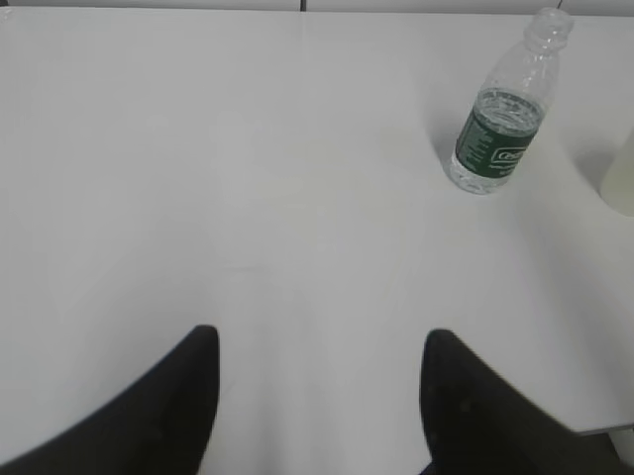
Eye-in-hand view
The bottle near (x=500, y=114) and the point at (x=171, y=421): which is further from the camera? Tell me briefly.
The bottle near (x=500, y=114) sits farther back.
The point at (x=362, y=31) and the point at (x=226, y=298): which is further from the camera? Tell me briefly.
The point at (x=362, y=31) sits farther back.
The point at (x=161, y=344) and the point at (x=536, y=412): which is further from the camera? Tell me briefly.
The point at (x=161, y=344) sits farther back.
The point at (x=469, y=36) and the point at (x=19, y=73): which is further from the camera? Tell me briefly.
The point at (x=469, y=36) sits farther back.
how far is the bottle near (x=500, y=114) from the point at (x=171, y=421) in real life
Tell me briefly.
~39.8 cm
